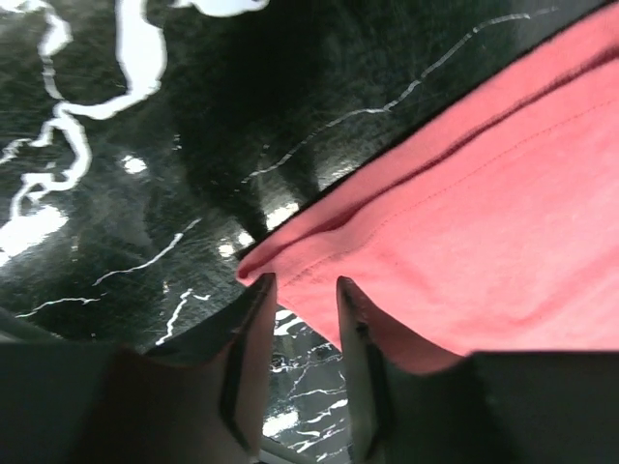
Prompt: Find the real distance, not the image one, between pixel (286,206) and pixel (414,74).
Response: Looks like 2.5 inches.

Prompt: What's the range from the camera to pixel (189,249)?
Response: Depth: 5.9 inches.

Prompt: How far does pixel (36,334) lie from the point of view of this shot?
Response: 6.5 inches from the camera.

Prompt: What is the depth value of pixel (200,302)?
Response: 6.7 inches.

